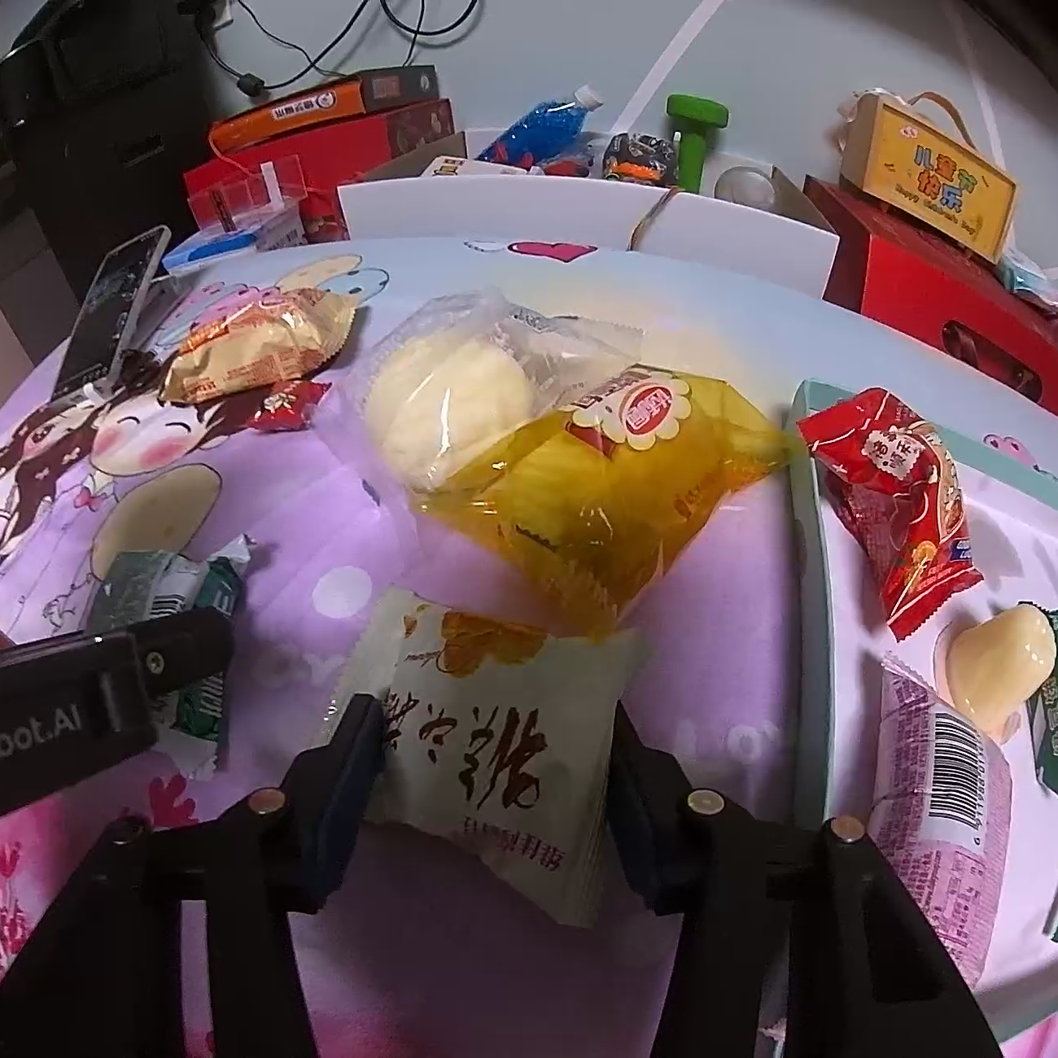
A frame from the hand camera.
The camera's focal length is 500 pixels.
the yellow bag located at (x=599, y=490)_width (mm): 51
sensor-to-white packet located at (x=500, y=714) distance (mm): 101
